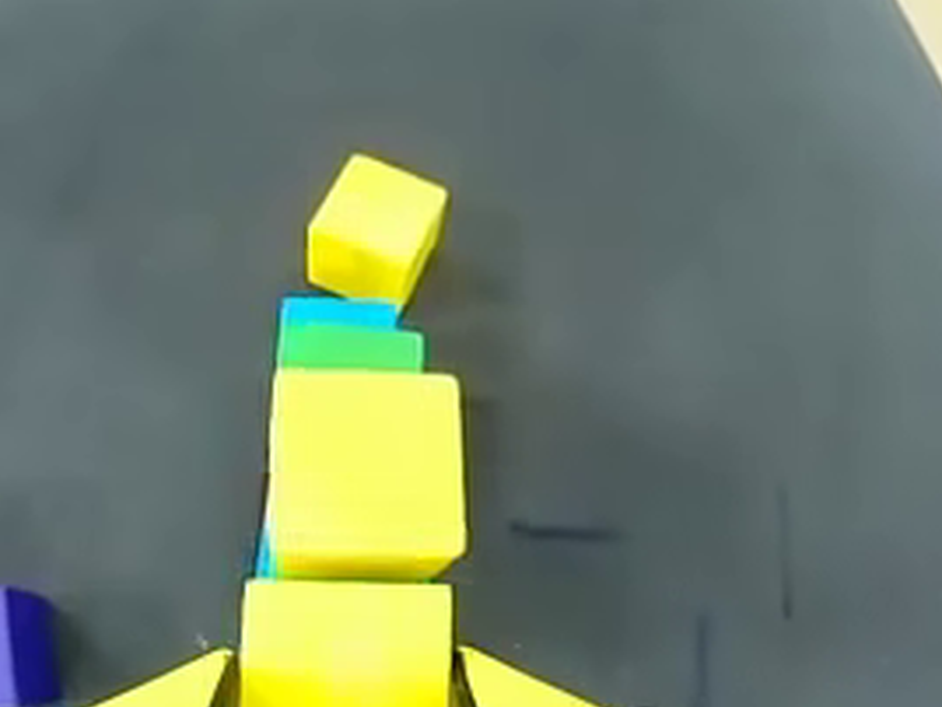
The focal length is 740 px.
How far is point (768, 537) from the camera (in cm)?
20.5
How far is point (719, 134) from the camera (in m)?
0.26
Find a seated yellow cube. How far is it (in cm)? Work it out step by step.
Location: (365, 442)
Edge pixels: (271, 476), (460, 476)
Size in the image = 460 − 271 = 189 px
True size ≈ 2.9 cm
Depth = focal length × true size ÷ size in the image = 740 × 2.9 ÷ 189 = 11.4 cm
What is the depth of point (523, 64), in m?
0.27
